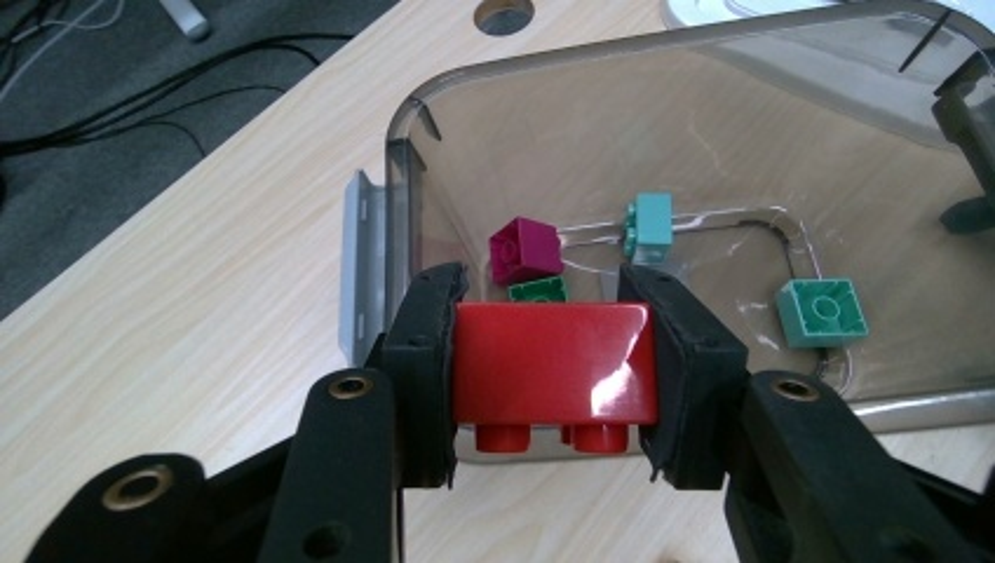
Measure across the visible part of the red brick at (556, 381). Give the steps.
True span ~ 2.1 cm
Edge pixels: (556, 303), (556, 425)
Apparent span = 425 - 303 = 122 px
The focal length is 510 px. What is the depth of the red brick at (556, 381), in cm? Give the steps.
Distance = focal length * true span / apparent span = 510 * 2.1 / 122 = 8.8 cm
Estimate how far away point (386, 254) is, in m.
0.200
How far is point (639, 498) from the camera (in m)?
0.265
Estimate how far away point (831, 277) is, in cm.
29.4
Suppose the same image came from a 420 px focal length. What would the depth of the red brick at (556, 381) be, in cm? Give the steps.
Distance = focal length * true span / apparent span = 420 * 2.1 / 122 = 7.2 cm
